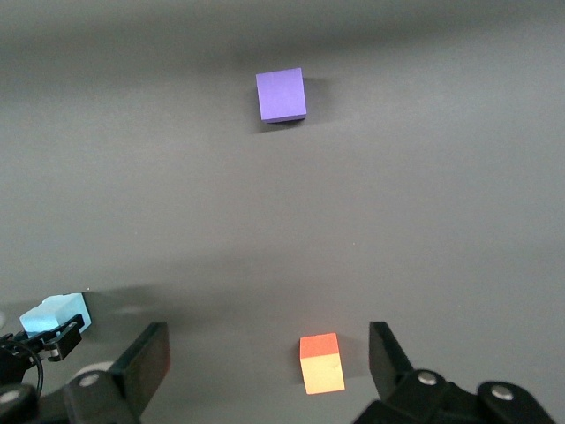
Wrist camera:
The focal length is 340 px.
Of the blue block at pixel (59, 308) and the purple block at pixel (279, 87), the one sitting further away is the blue block.
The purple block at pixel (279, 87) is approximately 2.4 in in width.
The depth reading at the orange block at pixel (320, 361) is 20.7 in.
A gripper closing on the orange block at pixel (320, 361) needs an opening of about 2.4 in.
